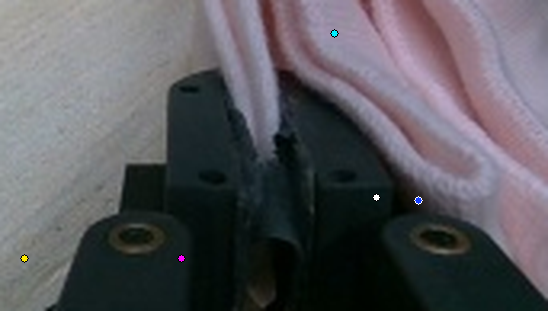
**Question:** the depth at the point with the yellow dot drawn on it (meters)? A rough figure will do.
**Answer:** From the viewpoint of this photo, the point with the yellow dot drawn on it is 0.10 m away.

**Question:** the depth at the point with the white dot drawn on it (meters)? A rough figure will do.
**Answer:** The point with the white dot drawn on it is at a depth of 0.07 m.

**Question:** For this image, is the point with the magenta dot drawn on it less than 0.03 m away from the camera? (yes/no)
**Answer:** No.

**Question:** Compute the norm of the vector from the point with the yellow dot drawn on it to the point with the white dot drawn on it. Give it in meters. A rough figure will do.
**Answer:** The estimated distance from the point with the white dot drawn on it to the point with the yellow dot drawn on it is 0.06 m.

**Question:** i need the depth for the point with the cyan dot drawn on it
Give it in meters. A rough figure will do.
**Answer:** As far as I can tell, the point with the cyan dot drawn on it is 0.09 m from the camera.

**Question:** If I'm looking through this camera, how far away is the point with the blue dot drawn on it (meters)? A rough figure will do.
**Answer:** The distance from the camera to the point with the blue dot drawn on it is 0.08 m.

